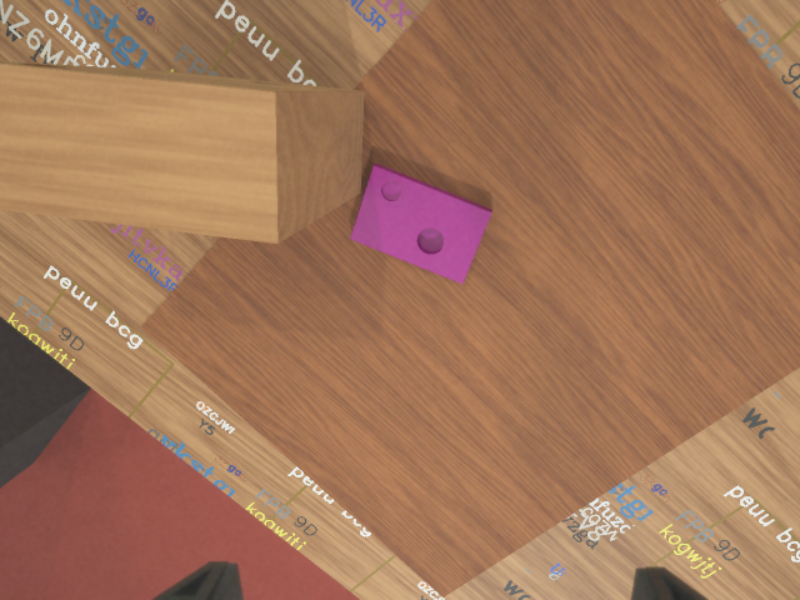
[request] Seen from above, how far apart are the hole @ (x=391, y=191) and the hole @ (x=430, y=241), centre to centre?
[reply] About 0.04 m
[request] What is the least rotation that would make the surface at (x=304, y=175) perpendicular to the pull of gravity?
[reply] About 90 deg
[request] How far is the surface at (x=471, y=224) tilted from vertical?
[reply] About 90 deg
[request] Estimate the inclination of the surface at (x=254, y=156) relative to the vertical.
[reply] About 90 deg
